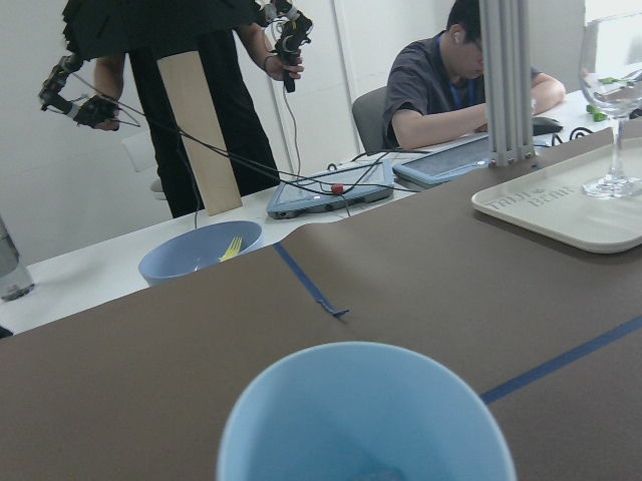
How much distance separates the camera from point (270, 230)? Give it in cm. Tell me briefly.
Estimated at 100.1cm.
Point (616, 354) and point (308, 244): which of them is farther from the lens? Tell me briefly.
That would be point (308, 244).
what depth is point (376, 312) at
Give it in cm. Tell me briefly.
Depth: 44.4cm.
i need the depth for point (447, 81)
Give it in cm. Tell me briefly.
Close to 146.1cm.
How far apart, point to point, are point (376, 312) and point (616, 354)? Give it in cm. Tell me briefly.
roughly 19.5cm
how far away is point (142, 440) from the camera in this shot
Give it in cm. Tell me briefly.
It's 35.6cm away.
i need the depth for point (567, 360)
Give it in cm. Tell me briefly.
Looks like 33.2cm.
